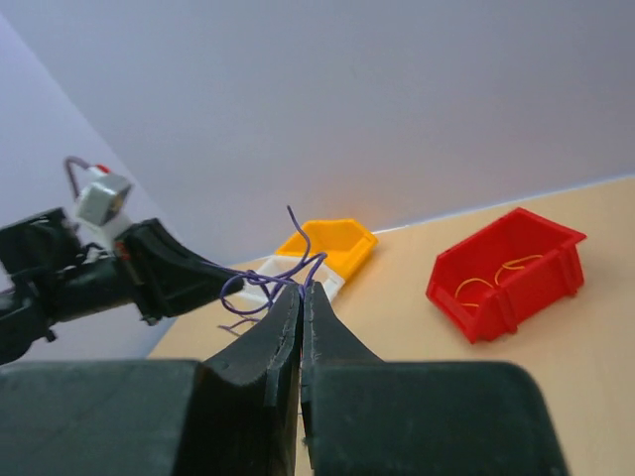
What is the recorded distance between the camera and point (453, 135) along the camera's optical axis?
0.681 metres

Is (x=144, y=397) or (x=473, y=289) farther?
(x=473, y=289)

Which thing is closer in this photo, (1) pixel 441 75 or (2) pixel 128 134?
(1) pixel 441 75

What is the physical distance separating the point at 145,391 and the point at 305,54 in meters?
0.734

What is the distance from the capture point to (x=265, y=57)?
27.95 inches

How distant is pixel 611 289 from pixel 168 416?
0.576 metres

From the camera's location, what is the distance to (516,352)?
464 mm

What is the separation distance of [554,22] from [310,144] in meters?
0.440

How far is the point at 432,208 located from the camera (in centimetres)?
78.4

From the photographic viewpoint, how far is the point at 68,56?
856 millimetres

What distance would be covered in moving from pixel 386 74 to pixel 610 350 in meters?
0.507

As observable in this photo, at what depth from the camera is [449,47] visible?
601 millimetres

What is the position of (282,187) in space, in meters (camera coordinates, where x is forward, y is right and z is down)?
(0.881, -0.083, -0.119)

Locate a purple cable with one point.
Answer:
(260, 281)

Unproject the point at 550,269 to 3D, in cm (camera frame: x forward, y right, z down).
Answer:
(45.7, 27.1, 3.3)

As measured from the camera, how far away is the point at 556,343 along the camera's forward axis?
44.9cm

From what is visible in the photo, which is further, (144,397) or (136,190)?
(136,190)

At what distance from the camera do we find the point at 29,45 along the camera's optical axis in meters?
0.876
